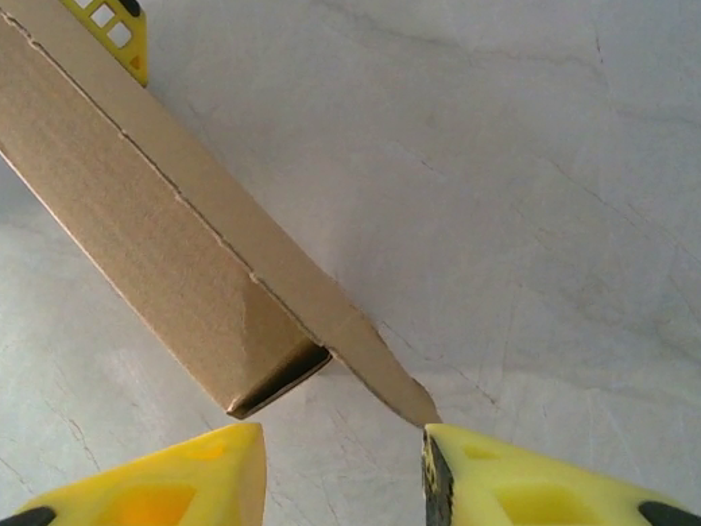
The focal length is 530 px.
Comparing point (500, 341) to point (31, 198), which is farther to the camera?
point (31, 198)

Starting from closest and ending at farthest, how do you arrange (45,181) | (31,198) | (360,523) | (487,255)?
1. (45,181)
2. (360,523)
3. (487,255)
4. (31,198)

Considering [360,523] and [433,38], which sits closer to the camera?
[360,523]

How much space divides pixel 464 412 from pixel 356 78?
0.194 metres

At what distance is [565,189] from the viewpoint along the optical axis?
0.273 metres

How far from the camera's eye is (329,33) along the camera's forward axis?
321mm

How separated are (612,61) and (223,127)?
0.730 ft

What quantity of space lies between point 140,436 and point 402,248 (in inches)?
6.67

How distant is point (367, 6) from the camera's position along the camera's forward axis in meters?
0.322

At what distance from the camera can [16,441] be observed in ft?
0.943

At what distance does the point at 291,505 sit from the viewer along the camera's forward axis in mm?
256

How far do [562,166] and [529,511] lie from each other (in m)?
0.235

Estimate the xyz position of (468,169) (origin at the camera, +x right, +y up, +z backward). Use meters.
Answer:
(0.063, 0.050, -0.284)

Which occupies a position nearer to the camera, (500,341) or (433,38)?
(500,341)

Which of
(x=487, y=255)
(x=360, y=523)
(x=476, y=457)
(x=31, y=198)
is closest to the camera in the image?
(x=476, y=457)

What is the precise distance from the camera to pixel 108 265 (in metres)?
0.138

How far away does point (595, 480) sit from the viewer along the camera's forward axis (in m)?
0.072

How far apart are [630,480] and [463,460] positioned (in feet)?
0.663

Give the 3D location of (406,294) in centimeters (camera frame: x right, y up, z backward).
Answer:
(2.8, -1.6, -27.2)

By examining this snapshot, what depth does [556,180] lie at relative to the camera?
27.5cm

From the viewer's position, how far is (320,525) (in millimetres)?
251

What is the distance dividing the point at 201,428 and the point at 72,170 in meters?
0.176

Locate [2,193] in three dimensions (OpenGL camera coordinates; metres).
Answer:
(-0.225, 0.045, -0.332)
